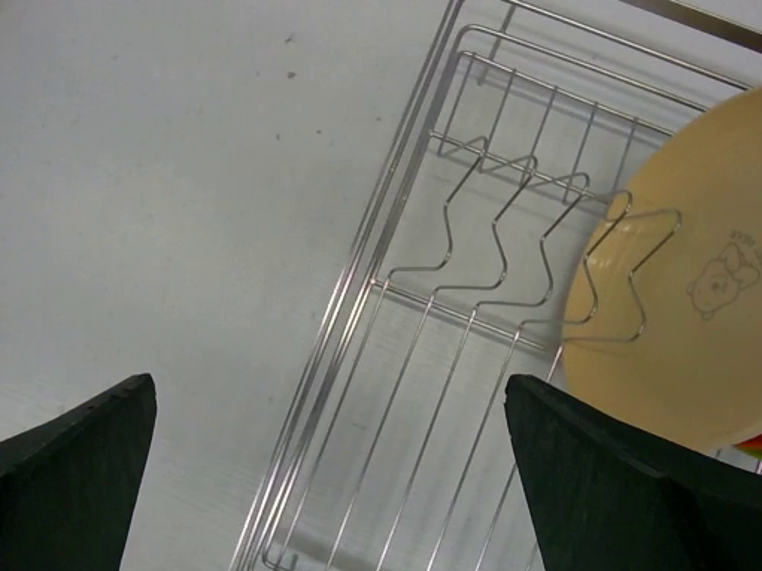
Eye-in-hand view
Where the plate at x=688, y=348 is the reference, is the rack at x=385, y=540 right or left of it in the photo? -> Left
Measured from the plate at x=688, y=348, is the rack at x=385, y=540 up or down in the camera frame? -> Down
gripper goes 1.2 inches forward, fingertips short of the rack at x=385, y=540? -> Yes
